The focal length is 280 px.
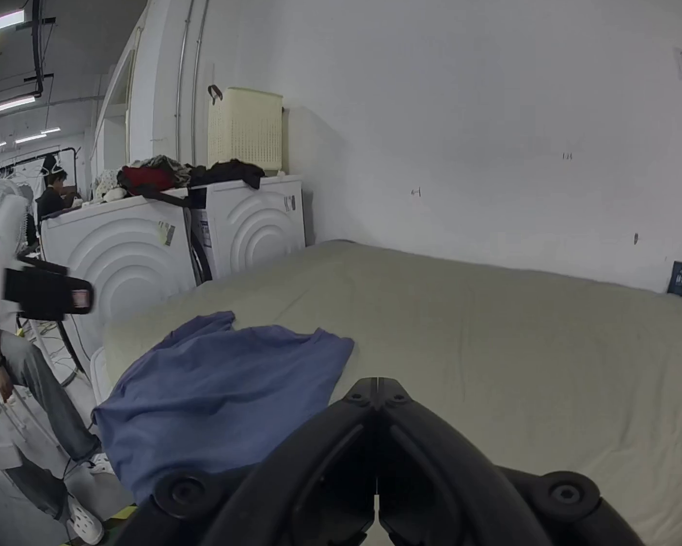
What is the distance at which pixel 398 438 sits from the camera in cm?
7.2

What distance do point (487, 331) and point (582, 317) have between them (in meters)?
0.297

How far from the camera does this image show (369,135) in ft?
3.954

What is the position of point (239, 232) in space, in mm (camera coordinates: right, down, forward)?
(-434, -165, 1124)

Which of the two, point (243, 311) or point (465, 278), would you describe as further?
point (465, 278)

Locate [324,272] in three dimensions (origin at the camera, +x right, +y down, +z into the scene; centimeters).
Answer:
(-5.7, -0.2, 95.2)

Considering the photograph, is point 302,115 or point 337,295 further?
point 302,115

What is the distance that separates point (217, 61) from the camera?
1506 mm

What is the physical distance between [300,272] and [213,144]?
909 mm

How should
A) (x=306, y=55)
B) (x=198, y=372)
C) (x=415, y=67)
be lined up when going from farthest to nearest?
(x=306, y=55)
(x=415, y=67)
(x=198, y=372)

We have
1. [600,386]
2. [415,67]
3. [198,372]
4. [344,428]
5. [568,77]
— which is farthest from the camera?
[415,67]

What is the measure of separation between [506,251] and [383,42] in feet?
3.724

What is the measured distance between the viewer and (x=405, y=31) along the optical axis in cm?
91.8

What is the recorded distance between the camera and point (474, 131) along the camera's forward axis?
917 mm

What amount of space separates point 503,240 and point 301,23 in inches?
66.56

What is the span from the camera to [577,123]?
25.68 inches

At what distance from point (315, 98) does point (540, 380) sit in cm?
157.4

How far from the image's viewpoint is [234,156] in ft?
4.045

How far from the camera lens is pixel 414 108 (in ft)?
3.395

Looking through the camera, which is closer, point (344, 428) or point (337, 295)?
point (344, 428)

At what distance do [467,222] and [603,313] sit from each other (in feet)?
2.172

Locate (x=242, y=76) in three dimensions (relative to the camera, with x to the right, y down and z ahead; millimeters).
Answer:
(-783, -1413, 1624)

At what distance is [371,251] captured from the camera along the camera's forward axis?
116.8 cm
